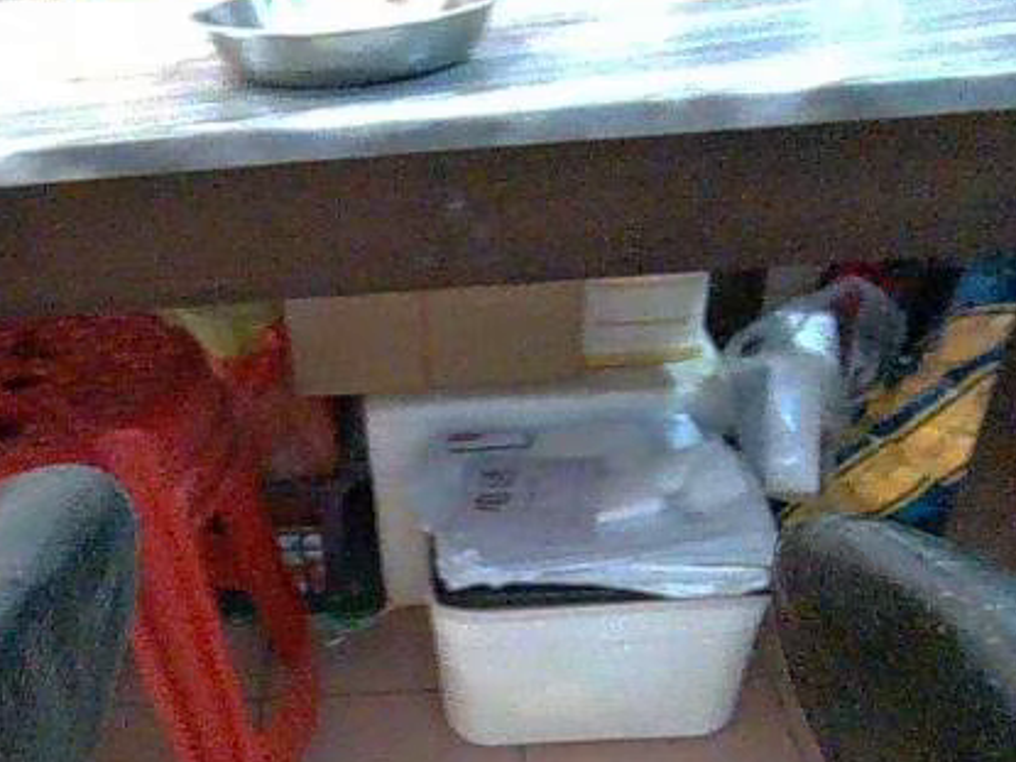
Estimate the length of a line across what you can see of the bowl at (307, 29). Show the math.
True size ≈ 13.1 cm
Opposite edges: (204, 29), (483, 29)
Size in pixels = 483 - 204 = 279 px
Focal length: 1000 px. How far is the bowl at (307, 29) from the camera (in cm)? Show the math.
Distance from the camera = focal length · true size / size in pixels = 1000 · 13.1 / 279 = 47.0 cm
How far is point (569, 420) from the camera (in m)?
1.033
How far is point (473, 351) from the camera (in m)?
1.039
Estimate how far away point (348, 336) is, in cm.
101.7
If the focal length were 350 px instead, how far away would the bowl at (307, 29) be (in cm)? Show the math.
Distance from the camera = focal length · true size / size in pixels = 350 · 13.1 / 279 = 16.4 cm
